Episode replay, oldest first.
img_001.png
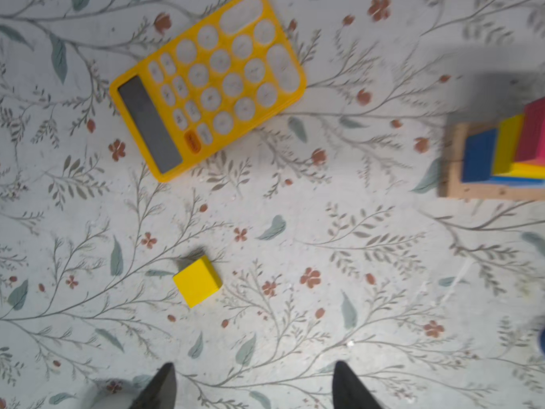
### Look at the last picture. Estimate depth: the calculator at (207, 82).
21.0 centimetres

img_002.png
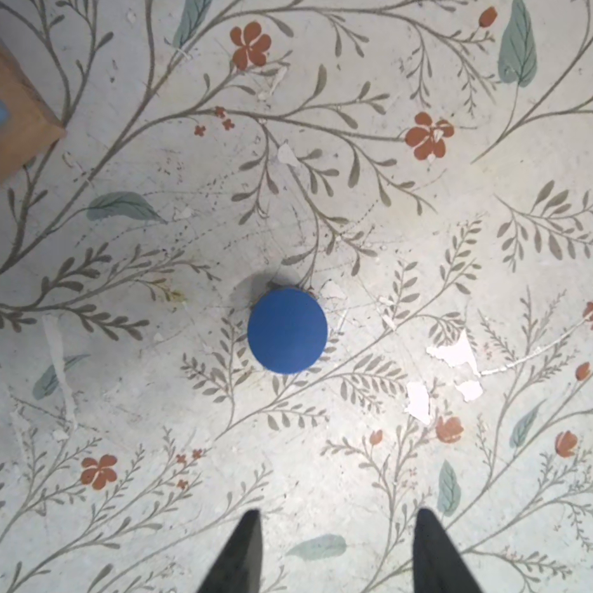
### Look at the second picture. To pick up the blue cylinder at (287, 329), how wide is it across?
2.9 centimetres

